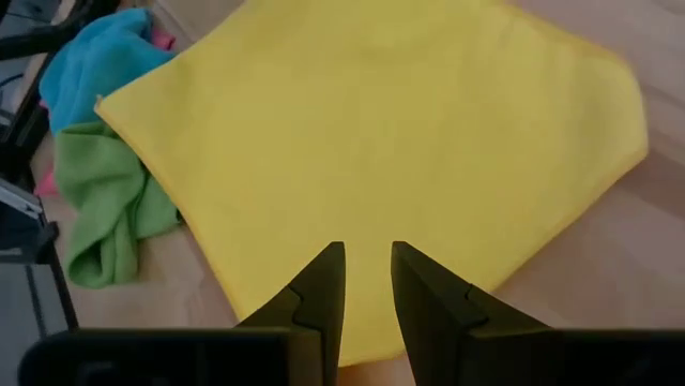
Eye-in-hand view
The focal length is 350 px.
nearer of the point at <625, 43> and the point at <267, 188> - the point at <625, 43>
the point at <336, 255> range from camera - 0.094 m
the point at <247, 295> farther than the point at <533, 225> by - 0.090 m
